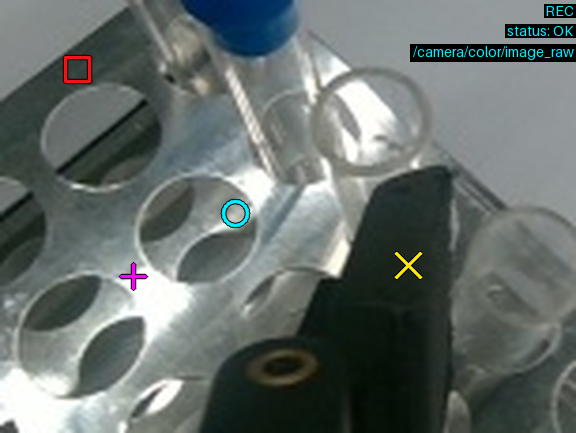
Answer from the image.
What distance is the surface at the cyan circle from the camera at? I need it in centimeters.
14.2
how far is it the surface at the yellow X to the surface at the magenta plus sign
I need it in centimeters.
7.0
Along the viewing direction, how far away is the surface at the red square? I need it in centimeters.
15.3
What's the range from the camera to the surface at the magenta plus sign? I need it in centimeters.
13.9
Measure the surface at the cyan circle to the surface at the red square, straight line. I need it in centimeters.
3.9
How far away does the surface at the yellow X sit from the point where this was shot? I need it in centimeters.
7.9
